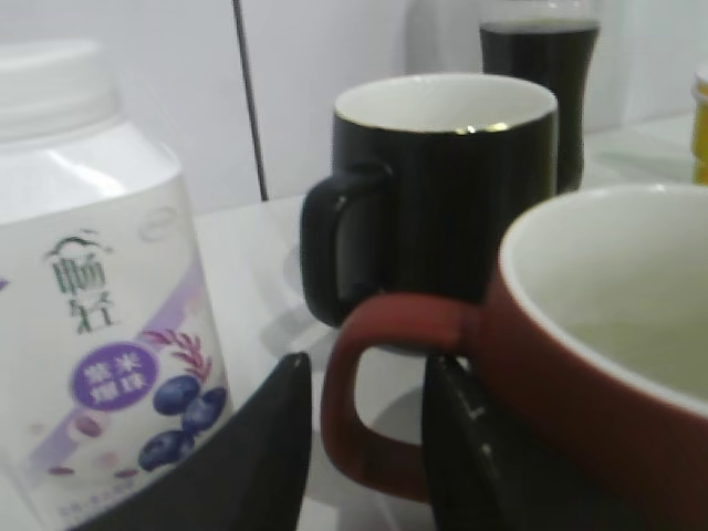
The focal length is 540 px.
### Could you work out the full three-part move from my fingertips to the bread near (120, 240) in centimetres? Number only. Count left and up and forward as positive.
not in the image

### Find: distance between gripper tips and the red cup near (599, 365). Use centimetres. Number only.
5.4

